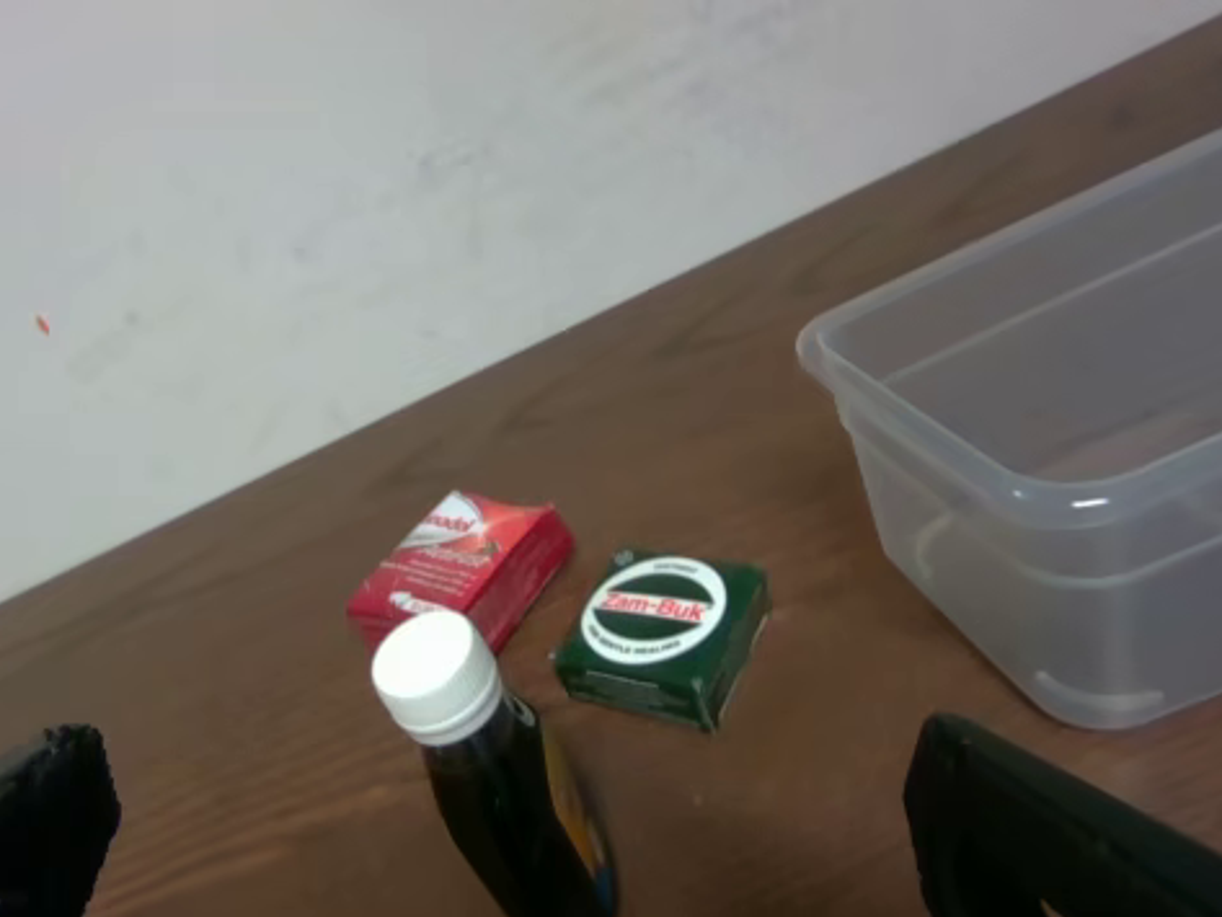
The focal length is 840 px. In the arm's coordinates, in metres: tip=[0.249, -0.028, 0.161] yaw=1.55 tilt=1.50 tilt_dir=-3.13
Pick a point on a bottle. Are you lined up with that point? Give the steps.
Bottle: pixel (515, 809)
Spot straight below the gripper: below the picture
Gap right in the picture ≈ -0.035 m
Gap up in the picture ≈ 0.079 m
Picture right, in the arm's axes = (cos(yaw), sin(yaw)) = (cos(1.55), sin(1.55)) = (0.021, 1.000)
Picture up, in the arm's axes = (-sin(yaw), cos(yaw)) = (-1.000, 0.021)
Move = gap right · picture right + gap up · picture up = -0.035 · (0.021, 1.000) + 0.079 · (-1.000, 0.021) = (-0.080, -0.033) m
Goal = tip + move = (0.249, -0.028) + (-0.080, -0.033) = (0.169, -0.061) m
Distance to move = √((-0.080)² + (-0.033)²) = 0.087 m
Lined up (within 0.02 m)? 0.087 ≥ 0.02, so no
